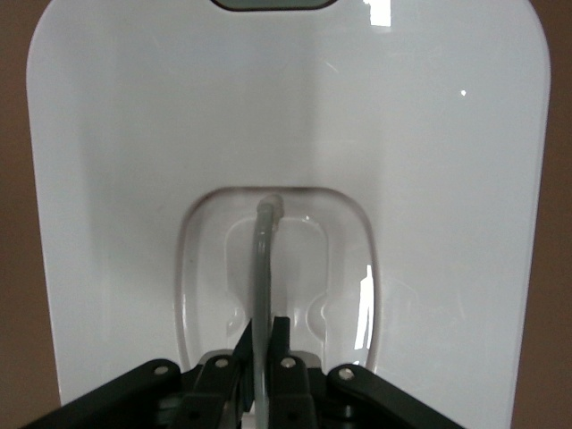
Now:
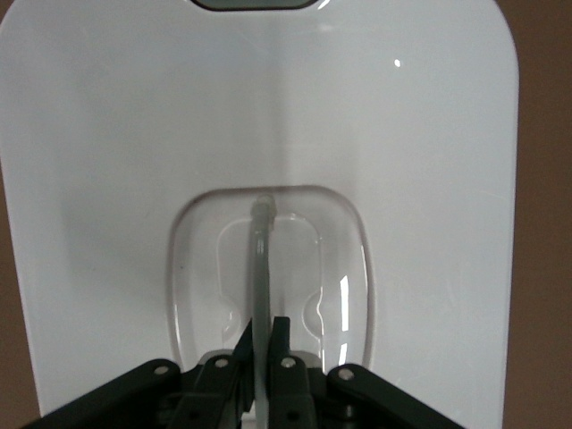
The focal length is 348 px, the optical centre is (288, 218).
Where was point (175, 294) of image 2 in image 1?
[182, 285]
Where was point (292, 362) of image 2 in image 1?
on the gripper
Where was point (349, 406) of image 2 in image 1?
on the gripper
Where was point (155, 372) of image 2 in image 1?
on the gripper
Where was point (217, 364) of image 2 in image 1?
on the gripper
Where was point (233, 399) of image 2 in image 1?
on the gripper
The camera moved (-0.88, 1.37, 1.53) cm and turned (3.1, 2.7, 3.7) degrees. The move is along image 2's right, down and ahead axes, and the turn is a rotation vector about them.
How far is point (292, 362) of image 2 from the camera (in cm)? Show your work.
Same point in image 1: it moves with the camera, so can't triangulate
Depth by eye: about 11.8 cm
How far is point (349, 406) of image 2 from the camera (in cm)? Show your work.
Same point in image 1: it moves with the camera, so can't triangulate
Depth by eye: about 10.3 cm
